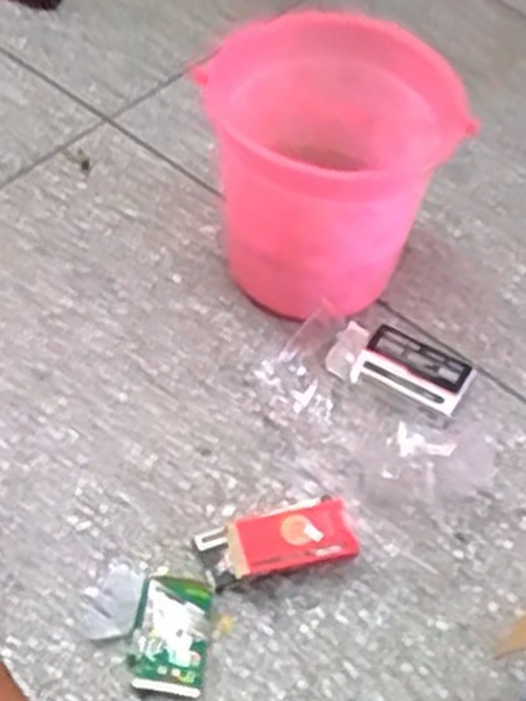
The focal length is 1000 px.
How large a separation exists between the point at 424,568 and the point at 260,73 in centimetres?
67.7

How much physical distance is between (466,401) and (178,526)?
0.450m

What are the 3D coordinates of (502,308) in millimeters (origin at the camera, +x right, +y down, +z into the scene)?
(351, -60, 1488)

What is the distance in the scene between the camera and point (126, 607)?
1129 mm

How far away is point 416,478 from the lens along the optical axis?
1245mm

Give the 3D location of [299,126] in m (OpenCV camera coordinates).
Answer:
(0.049, -0.299, 1.388)

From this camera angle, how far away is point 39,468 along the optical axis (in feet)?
4.098

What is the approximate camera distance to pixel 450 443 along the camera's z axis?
1271 millimetres

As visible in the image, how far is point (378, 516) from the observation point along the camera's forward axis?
1.250m

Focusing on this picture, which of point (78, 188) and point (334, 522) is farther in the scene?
point (78, 188)

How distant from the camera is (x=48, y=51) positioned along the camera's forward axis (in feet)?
5.847

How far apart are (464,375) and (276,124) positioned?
1.405ft

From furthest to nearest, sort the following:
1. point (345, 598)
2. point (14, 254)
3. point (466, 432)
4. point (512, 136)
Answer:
point (512, 136)
point (14, 254)
point (466, 432)
point (345, 598)

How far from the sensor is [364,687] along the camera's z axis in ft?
3.620

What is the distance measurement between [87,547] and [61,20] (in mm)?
1059

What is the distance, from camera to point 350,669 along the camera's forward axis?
1.116m

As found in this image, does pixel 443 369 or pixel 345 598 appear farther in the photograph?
pixel 443 369

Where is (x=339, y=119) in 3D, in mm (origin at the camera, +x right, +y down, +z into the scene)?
(101, -301, 1359)

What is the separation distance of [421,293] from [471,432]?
0.290 m

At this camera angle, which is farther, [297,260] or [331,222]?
[297,260]

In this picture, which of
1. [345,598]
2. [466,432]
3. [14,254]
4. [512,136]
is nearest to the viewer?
[345,598]

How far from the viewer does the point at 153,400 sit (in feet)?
4.386

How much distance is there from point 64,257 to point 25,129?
27.7 cm
